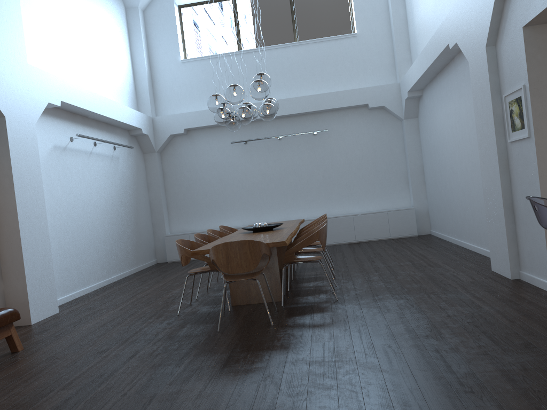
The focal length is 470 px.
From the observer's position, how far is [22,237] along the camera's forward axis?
577 cm

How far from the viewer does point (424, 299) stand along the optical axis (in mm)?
4757

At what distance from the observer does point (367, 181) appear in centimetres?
1071

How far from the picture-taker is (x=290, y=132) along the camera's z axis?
10.9 m

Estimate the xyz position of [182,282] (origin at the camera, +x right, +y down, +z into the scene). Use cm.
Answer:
(-147, 125, 769)

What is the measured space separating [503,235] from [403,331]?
7.10ft

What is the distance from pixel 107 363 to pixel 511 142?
4469 mm

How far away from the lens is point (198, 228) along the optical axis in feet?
36.5

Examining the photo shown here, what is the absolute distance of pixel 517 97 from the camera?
15.4 feet

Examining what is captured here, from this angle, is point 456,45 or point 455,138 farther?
point 455,138

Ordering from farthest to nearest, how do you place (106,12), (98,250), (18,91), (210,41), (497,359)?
(210,41) → (106,12) → (98,250) → (18,91) → (497,359)

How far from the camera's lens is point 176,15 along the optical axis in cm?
1113

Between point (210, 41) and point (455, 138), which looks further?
point (210, 41)

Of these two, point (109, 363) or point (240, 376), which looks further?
point (109, 363)

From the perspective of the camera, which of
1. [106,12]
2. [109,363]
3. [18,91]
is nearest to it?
[109,363]

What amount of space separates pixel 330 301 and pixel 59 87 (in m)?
5.06

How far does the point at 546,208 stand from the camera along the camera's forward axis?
2.81 metres

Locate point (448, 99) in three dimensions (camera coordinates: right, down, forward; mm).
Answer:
(2880, -1731, 7774)

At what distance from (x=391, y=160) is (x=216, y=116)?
563cm

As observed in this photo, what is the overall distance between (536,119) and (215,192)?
7.68 metres

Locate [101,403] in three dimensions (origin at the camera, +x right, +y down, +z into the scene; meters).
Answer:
(-1.12, 1.29, 3.07)

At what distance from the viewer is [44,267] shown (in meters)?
6.14

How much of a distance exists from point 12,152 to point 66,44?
9.97ft
